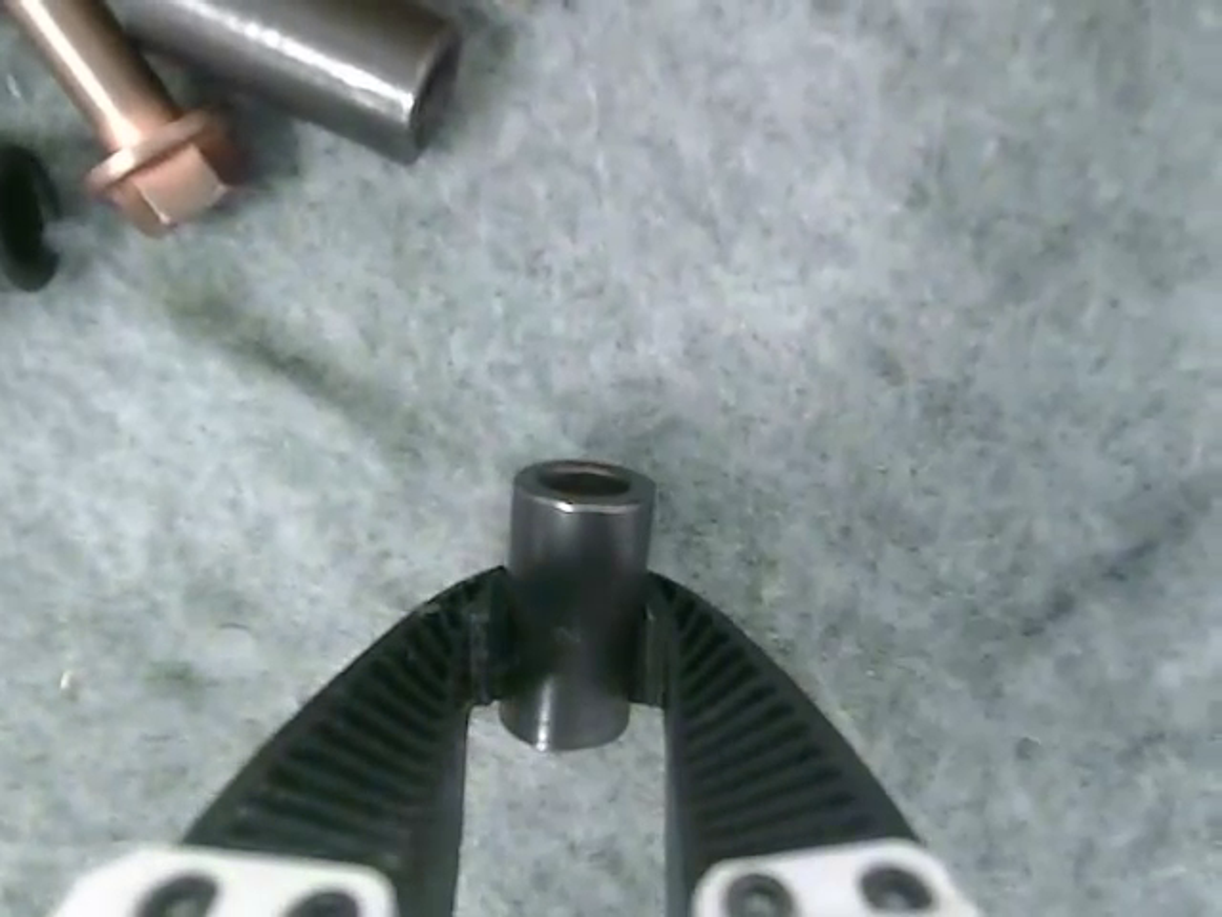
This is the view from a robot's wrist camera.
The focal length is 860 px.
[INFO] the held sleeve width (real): 1.7 cm
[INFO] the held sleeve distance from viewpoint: 10.7 cm
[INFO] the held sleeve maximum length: 3.9 cm
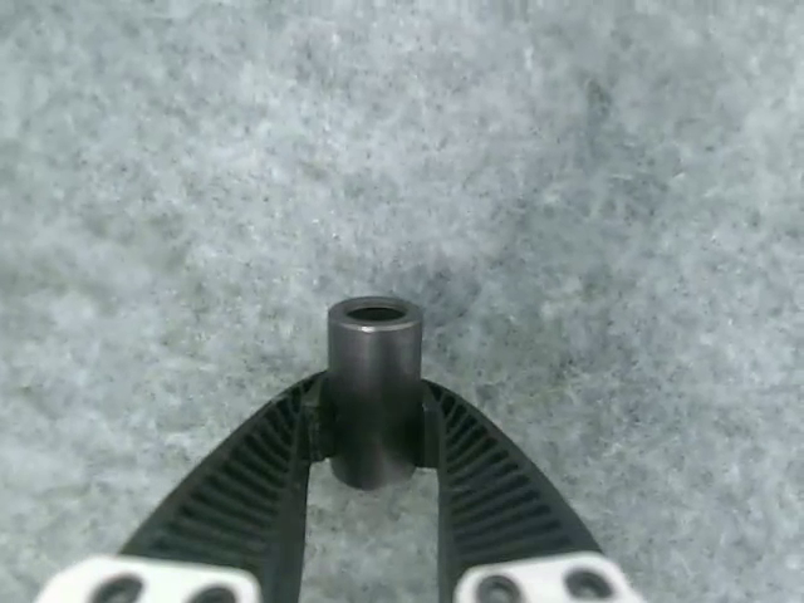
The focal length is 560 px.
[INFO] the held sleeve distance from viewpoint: 10.8 cm
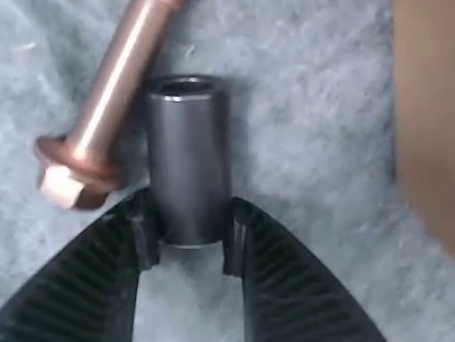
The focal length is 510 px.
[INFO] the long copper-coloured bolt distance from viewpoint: 10.3 cm
